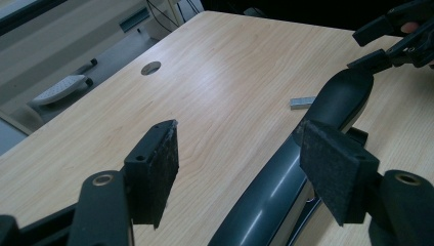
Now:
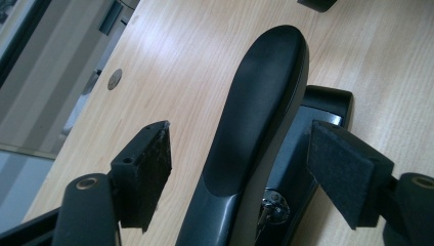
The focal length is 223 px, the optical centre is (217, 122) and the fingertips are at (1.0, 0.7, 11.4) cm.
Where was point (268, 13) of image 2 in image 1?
[310, 67]
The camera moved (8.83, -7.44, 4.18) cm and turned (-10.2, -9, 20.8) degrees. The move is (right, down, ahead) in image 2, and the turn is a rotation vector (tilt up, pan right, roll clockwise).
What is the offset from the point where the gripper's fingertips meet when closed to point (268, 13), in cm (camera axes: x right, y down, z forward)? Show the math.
Match in image 1: (310, 67)
Lens distortion: small
With the camera's turn undone = (310, 67) rotated by (10.2, 9, -20.8) degrees = (325, -25)
Shift in x = 325 - 268 = 57 px
Pixels from centre = 325 - 217 = 108 px
Depth = (focal length * move right - pixels from centre * move ahead) / shift = (223 * 8.83 - 108 * 4.18) / 57 = (1969.09 - 451.44) / 57 = 1517.65 / 57 = 26.6 cm
Right of the camera = (x - centre x) * depth / focal length = (268 - 217) * 26.6 / 223 = 6.1 cm
Down from the camera = (y - centre y) * depth / focal length = (13 - 122) * 26.6 / 223 = -13.0 cm
From the fingertips = (right, down, depth) - fingertips = (6.1, -13.0, 26.6) - (1.0, 0.7, 11.4) = (5.1, -13.7, 15.2) cm
Is that point where the fingertips would close? no
